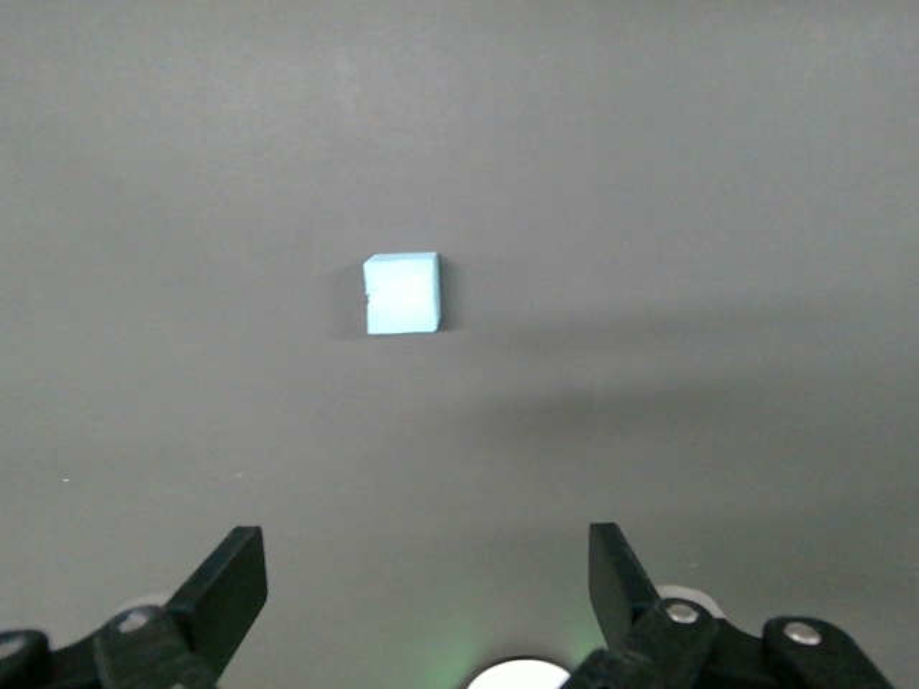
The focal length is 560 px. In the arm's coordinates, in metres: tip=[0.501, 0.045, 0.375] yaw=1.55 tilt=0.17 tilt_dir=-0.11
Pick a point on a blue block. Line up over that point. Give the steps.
Blue block: at (399, 280)
Where the gripper would land: (459, 313)
Offset right in the image ~ -0.048 m
Offset up in the image ~ 0.042 m
Image right, in the arm's axes = (cos(yaw), sin(yaw)) = (cos(1.55), sin(1.55)) = (0.021, 1.000)
Image up, in the arm's axes = (-sin(yaw), cos(yaw)) = (-1.000, 0.021)
Move = offset right * image right + offset up * image up = -0.048 * (0.021, 1.000) + 0.042 * (-1.000, 0.021) = (-0.043, -0.047) m
Goal = tip + move = (0.501, 0.045) + (-0.043, -0.047) = (0.458, -0.002) m
Distance to move = sqrt((-0.043)**2 + (-0.047)**2) = 0.064 m
Already lined up (within 0.02 m)? 0.064 >= 0.02, so no
